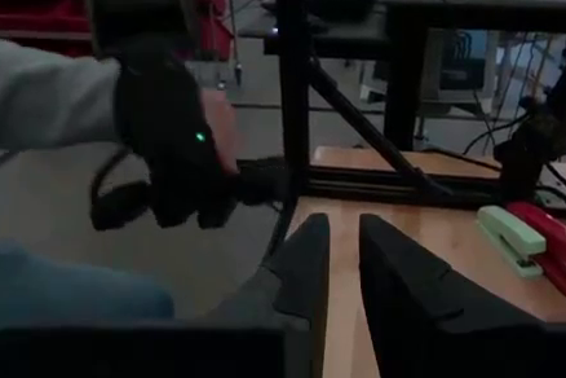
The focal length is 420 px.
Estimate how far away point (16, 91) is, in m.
0.377
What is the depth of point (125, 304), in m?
0.667
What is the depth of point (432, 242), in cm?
62.0
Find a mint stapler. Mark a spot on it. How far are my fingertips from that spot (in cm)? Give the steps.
Where the fingertips would meet: pixel (343, 230), depth ≈ 10.9 cm
Mint stapler: pixel (518, 241), depth ≈ 55.8 cm
Forward = object depth - fingertip depth = 55.8 - 10.9 = 44.9 cm
Right of the fingertips ≈ 27.7 cm
Down from the fingertips ≈ 9.2 cm
Distance = sqrt(forward^2 + right^2 + down^2) = sqrt(44.9^2 + 27.7^2 + 9.2^2) = 53.6 cm
